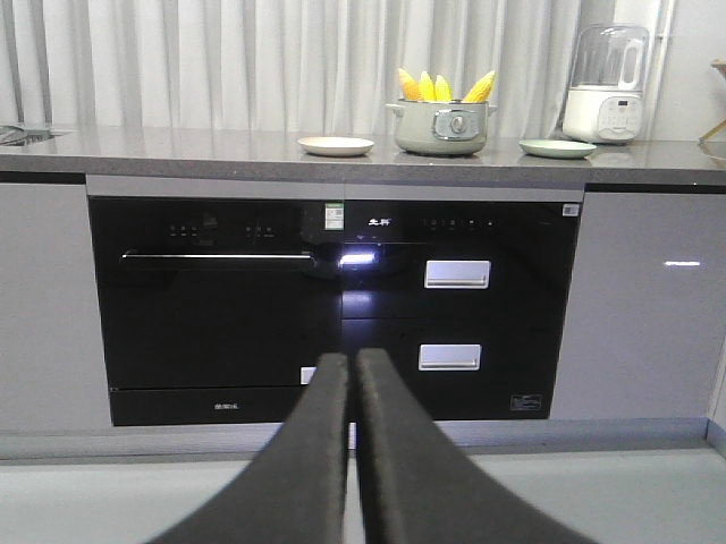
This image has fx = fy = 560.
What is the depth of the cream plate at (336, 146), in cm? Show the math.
Actual size ≈ 17.9 cm
Edge pixels: (300, 146), (372, 146)
Size in pixels = 372 - 300 = 72 px
Distance from the camera = focal length * actual size / size in pixels = 560 * 17.9 / 72 = 139.2 cm
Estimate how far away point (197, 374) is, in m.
1.424
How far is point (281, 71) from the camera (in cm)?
183.5
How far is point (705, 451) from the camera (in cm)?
161.1
